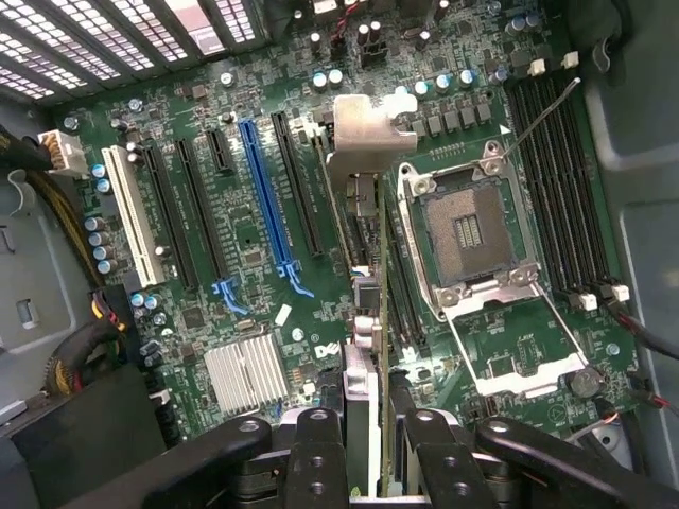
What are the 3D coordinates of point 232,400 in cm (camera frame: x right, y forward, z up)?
(-6.6, 26.2, -8.9)

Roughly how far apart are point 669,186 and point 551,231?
0.06 m

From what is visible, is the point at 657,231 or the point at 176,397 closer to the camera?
the point at 657,231

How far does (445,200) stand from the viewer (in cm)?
26.0

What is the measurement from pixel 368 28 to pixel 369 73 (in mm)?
26

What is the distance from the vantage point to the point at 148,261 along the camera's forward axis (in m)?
0.25

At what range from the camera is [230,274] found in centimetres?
26.4

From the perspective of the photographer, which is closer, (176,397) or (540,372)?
(540,372)

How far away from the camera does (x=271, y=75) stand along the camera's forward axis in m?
0.26

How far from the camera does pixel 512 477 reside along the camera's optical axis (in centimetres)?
9.9

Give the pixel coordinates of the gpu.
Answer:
[361,212]

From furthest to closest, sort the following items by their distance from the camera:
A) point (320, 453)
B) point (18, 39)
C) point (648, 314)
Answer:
1. point (648, 314)
2. point (18, 39)
3. point (320, 453)

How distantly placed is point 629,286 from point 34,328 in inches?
13.52

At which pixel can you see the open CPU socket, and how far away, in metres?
(466, 227), 0.261 metres

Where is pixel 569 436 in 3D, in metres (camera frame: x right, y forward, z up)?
(0.153, 0.274, -0.117)

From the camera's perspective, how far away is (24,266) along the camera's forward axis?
0.21 m

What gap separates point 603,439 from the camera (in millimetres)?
292

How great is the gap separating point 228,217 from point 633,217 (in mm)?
245

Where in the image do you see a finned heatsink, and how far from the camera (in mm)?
[245, 374], 260 mm

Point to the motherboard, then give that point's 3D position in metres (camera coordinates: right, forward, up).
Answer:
(255,243), at (-0.052, 0.263, 0.010)

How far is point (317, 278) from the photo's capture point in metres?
0.26
